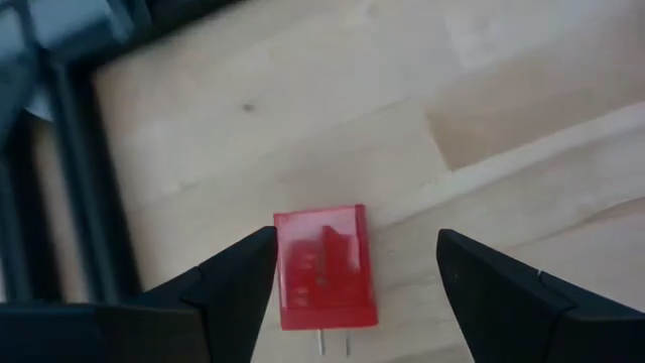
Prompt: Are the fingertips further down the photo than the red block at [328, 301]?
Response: No

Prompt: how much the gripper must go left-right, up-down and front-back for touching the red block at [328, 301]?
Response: Left: 9 mm, down: 48 mm, forward: 28 mm

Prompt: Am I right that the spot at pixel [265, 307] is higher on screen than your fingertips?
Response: No

